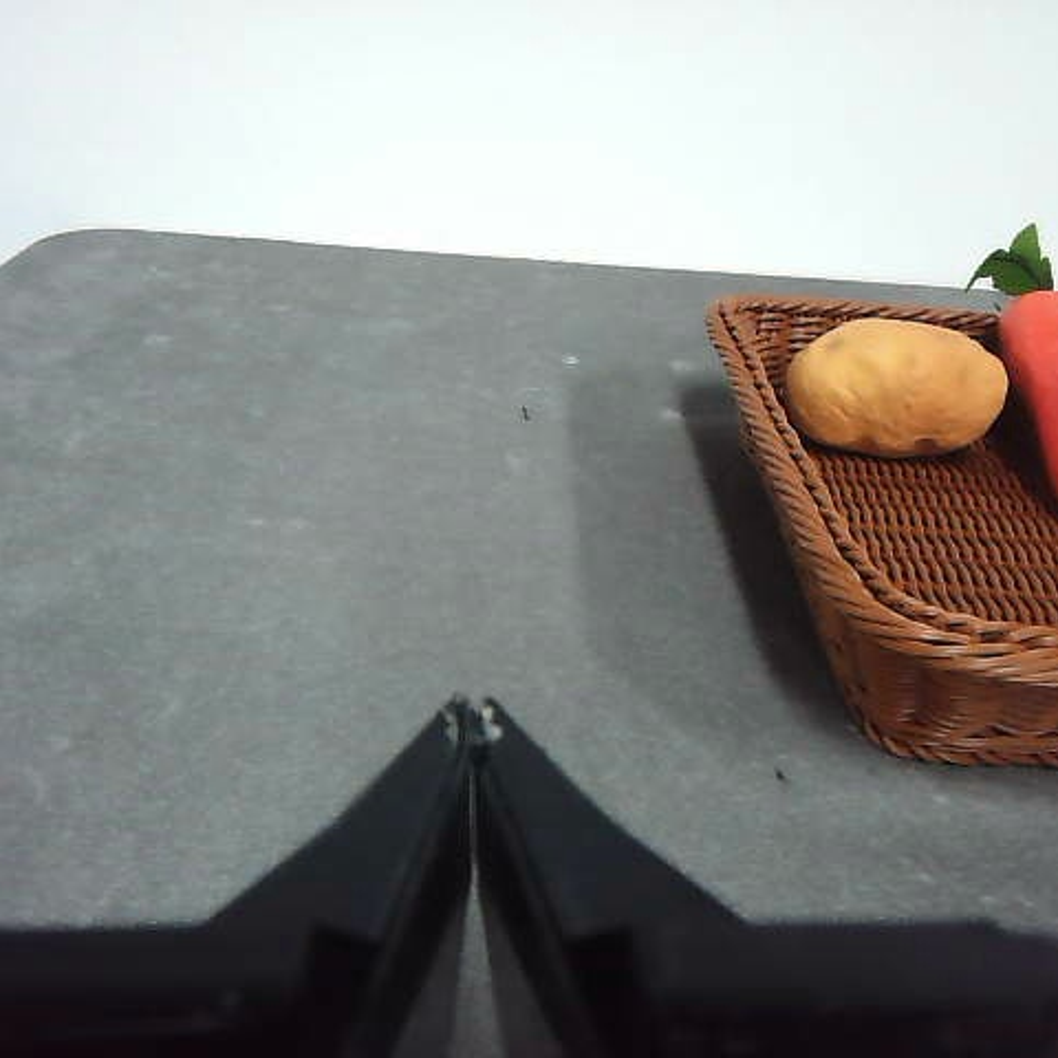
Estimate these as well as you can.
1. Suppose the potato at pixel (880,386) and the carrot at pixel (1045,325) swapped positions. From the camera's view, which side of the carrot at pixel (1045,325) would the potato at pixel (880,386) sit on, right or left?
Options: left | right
right
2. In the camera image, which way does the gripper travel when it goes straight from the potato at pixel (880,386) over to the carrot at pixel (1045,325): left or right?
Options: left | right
right
